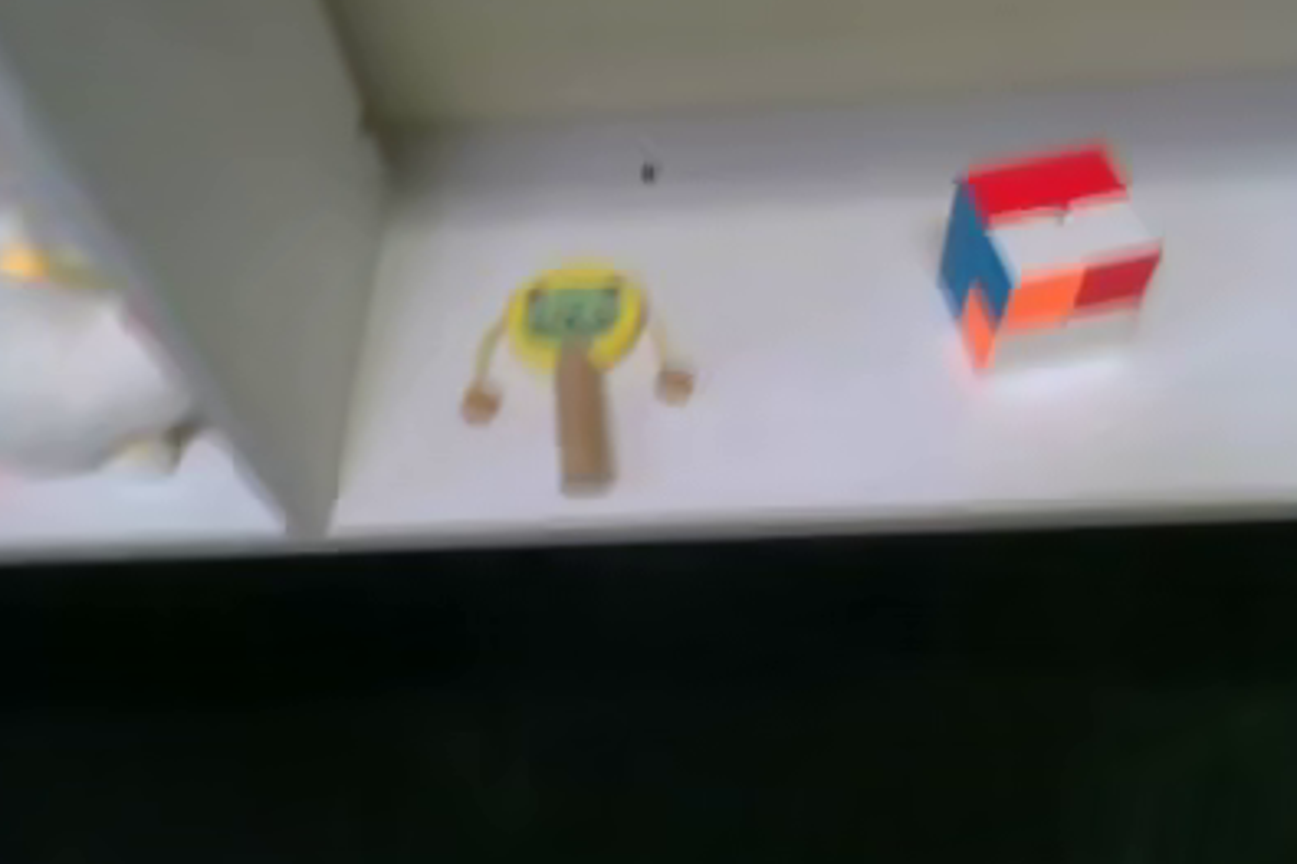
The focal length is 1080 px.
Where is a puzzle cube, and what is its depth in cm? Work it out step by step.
Location: (1052, 248)
Edges: (942, 283), (1134, 213)
Size in the image = √((1134 − 942)² + (283 − 213)²) = 204 px
Real size ≈ 6.5 cm
Distance from the camera = focal length × real size / size in the image = 1080 × 6.5 / 204 = 34.4 cm
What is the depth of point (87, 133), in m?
0.236
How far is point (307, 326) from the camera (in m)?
0.360
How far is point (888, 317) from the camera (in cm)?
39.4
